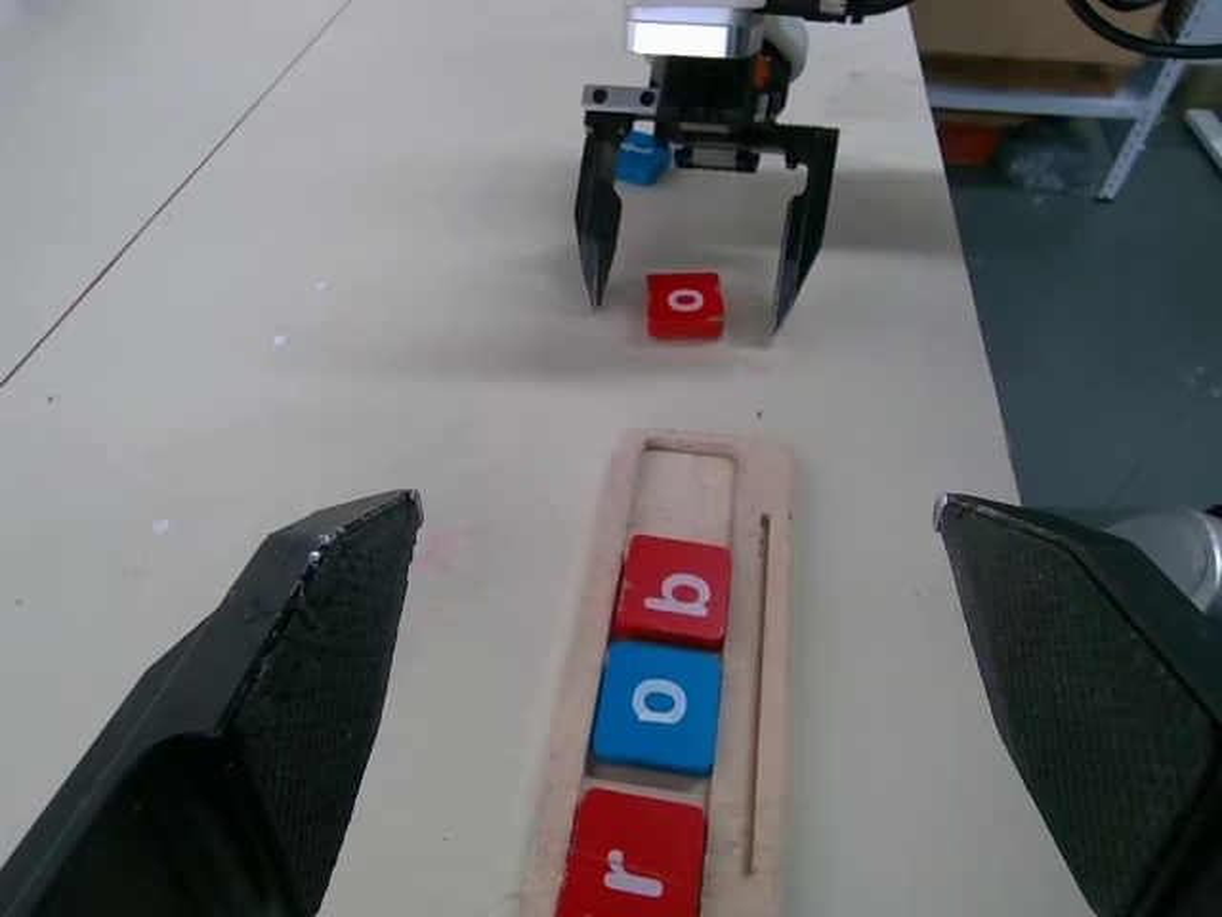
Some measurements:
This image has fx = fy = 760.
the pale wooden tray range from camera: 246mm
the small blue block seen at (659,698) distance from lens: 196mm
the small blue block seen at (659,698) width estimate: 30mm
